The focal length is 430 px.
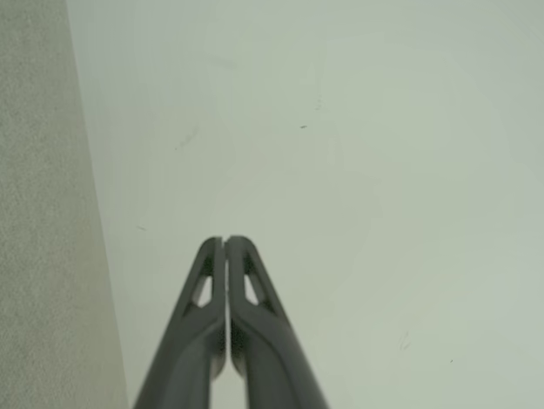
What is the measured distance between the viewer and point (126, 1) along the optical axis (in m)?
0.462

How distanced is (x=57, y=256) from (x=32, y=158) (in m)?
0.070

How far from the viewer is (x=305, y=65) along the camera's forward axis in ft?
1.652

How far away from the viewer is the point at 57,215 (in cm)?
27.4

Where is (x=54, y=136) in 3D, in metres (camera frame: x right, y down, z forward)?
(-0.145, -0.045, 0.270)

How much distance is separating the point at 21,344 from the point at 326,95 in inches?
16.22

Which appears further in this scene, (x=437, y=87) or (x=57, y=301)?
(x=437, y=87)

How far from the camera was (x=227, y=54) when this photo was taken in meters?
0.494

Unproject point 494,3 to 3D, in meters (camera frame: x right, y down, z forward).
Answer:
(0.235, -0.213, 0.476)

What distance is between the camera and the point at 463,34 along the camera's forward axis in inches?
19.28

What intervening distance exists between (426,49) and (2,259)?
46.9 cm

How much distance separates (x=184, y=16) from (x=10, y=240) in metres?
0.349

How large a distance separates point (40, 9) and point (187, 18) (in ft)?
0.799

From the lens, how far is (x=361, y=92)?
1.698 feet

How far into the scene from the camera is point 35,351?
0.243m

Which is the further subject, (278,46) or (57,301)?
(278,46)

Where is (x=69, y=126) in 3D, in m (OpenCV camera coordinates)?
(-0.150, -0.058, 0.300)

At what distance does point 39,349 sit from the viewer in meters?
0.249

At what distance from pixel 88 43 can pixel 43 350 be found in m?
0.376

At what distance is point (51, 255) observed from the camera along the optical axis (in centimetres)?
26.5
